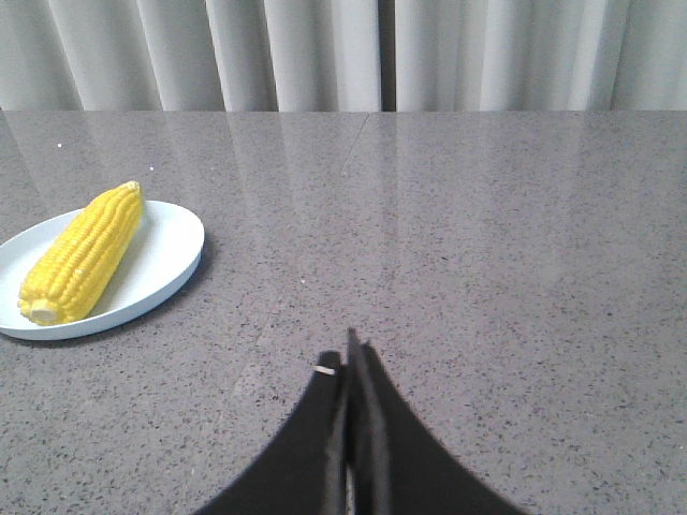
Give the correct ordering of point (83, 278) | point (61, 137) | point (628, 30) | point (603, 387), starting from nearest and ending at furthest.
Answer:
point (603, 387) < point (83, 278) < point (628, 30) < point (61, 137)

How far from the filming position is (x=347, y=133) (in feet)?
2.268

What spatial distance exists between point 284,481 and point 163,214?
47.1cm

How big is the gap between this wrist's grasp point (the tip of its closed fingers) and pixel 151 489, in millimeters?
216

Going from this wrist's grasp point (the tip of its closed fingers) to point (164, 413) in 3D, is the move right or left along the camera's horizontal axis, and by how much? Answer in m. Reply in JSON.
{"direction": "left", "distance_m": 0.109}

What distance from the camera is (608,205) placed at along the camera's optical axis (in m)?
0.489

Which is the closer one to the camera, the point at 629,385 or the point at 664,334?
the point at 629,385

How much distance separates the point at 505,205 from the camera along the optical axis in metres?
0.503

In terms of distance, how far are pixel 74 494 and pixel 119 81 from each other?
0.718m

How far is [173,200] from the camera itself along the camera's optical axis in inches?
22.21

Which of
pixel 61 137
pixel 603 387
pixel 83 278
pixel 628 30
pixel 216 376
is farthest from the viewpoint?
pixel 61 137

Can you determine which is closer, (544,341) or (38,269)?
(544,341)

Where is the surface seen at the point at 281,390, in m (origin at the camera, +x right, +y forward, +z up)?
(-0.036, 0.331, -0.091)

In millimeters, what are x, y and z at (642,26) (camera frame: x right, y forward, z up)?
(368, 649, 267)

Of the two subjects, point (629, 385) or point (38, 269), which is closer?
point (629, 385)

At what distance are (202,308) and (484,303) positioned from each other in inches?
8.33

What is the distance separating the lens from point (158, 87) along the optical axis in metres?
0.818

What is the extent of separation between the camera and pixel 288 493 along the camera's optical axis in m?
0.065

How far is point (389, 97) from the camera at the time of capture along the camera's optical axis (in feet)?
2.550

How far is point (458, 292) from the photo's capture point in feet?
1.307

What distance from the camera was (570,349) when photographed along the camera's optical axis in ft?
1.122

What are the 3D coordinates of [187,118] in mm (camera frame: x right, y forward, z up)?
(-226, 784, 187)

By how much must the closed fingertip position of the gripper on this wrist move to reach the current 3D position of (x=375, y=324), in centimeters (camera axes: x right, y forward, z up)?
(2.2, 25.9, -2.5)

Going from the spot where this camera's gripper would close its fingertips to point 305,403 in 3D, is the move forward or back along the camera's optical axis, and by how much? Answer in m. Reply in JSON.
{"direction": "back", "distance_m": 0.027}

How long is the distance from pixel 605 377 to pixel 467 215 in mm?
207

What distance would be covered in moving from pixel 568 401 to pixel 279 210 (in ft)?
1.041

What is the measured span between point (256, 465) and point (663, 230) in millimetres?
473
